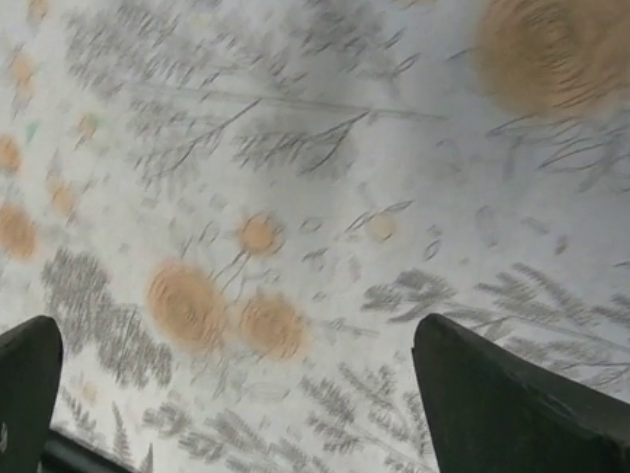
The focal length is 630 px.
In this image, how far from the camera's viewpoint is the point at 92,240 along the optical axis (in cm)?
27.9

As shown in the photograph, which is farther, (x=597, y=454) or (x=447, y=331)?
(x=447, y=331)

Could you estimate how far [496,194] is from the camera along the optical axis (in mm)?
198

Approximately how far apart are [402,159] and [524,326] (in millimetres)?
66

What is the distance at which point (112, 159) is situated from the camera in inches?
10.17

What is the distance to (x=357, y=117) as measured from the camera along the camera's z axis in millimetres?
209

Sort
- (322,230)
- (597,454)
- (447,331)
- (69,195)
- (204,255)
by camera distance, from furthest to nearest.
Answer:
(69,195) > (204,255) > (322,230) > (447,331) > (597,454)

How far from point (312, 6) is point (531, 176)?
0.281 ft

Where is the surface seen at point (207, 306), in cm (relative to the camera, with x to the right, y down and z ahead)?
(-4.6, 2.9, 26.2)

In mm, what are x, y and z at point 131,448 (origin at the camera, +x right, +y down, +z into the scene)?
(-95, 110, 314)

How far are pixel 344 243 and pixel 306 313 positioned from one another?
0.112 ft

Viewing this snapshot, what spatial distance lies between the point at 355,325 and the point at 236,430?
0.279 feet

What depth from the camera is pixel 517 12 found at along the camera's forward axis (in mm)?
181

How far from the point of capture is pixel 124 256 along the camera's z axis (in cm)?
27.4

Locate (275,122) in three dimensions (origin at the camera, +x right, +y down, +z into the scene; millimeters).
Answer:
(-14, -40, 222)

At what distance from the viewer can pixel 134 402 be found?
302 mm

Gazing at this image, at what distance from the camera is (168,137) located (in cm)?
24.3

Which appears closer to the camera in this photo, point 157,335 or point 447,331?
point 447,331

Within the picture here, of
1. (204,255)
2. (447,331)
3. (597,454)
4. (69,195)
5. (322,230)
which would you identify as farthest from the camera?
(69,195)

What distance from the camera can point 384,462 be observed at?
24.8cm

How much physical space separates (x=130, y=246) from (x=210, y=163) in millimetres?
61

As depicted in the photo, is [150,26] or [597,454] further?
[150,26]

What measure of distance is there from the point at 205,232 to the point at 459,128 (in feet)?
0.349
